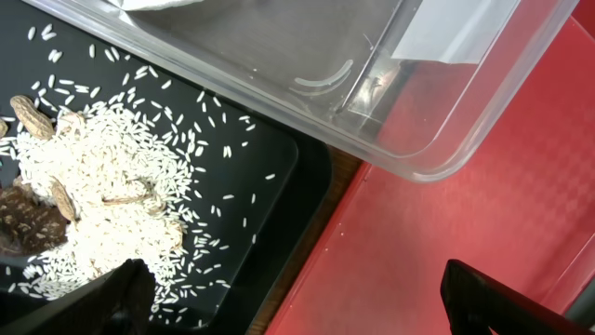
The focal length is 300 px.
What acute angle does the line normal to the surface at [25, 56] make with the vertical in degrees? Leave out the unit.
2

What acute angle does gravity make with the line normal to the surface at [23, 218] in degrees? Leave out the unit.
51

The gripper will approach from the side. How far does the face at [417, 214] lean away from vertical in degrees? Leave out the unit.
89

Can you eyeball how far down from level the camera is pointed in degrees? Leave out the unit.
67

